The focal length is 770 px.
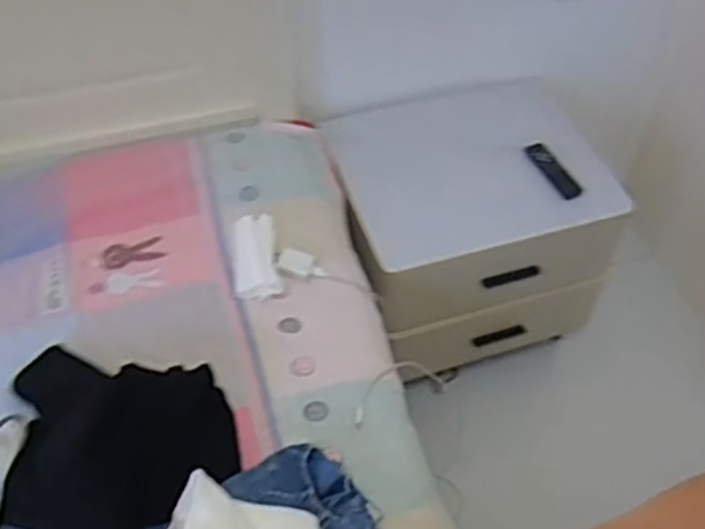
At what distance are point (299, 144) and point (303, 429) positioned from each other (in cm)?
61.3

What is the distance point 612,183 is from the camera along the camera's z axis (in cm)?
149.6

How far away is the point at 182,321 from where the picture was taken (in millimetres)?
1159

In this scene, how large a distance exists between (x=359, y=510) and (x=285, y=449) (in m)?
0.140

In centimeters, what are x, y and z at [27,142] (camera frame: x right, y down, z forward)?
(-57.8, -21.7, 137.1)

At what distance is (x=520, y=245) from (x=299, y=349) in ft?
1.634

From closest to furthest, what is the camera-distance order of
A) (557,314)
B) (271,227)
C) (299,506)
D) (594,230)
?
1. (299,506)
2. (271,227)
3. (594,230)
4. (557,314)

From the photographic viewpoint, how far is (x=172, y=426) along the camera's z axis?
100.6cm

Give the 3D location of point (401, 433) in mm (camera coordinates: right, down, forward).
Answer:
(68, 236, 1068)

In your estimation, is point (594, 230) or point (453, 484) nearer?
point (594, 230)

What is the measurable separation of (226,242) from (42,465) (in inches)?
18.65

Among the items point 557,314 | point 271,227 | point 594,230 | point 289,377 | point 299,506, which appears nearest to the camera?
point 299,506

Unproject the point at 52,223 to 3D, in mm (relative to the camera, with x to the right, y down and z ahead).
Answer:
(-502, -68, 1289)

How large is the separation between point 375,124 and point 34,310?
2.377 feet

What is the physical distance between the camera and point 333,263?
126.5cm

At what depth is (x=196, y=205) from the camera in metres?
1.304

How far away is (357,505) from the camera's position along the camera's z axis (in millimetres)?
942

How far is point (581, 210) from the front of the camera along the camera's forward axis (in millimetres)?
1453

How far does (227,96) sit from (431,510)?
85.7 cm

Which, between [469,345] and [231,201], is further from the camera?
[469,345]

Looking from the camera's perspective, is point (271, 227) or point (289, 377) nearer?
point (289, 377)

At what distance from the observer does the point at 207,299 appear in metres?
1.184

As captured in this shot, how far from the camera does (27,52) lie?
125.8 centimetres
